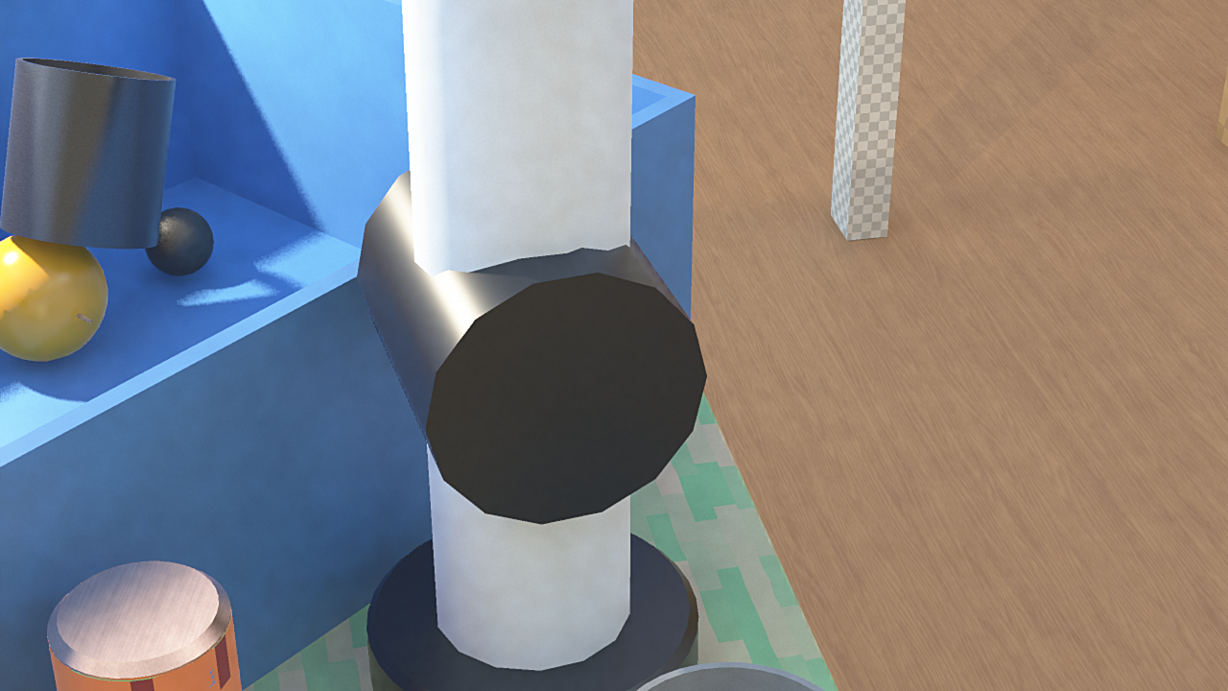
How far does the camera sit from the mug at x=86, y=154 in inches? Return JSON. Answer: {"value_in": 41.5}
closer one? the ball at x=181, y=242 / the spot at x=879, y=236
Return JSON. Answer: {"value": "ball at x=181, y=242"}
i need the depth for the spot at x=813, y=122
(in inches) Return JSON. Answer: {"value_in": 126.4}
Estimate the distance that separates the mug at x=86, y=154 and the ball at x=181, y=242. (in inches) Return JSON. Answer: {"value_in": 4.9}
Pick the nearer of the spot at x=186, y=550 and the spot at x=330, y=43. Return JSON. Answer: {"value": "spot at x=186, y=550"}
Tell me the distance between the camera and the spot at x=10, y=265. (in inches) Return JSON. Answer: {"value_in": 42.2}
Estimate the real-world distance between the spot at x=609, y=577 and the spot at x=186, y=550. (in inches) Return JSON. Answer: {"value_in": 6.8}
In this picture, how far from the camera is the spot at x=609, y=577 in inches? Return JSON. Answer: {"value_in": 33.2}
